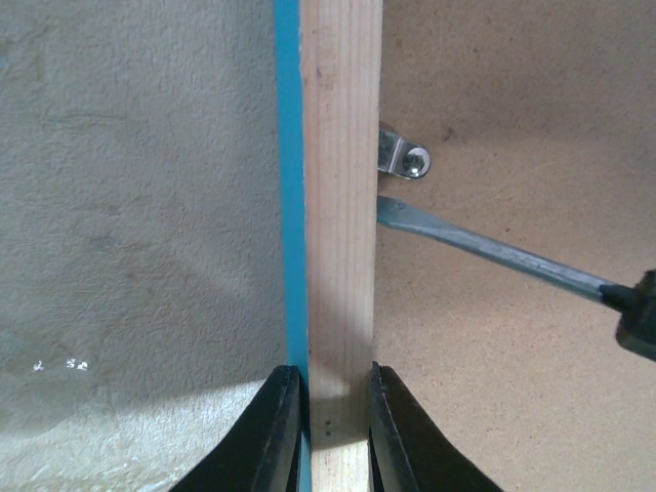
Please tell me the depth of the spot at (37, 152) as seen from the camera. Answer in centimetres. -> 7
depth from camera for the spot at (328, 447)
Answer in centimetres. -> 9
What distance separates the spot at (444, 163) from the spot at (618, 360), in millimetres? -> 98
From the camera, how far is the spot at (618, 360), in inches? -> 5
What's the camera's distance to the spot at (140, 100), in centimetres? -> 8
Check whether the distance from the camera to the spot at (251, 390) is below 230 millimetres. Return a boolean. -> True
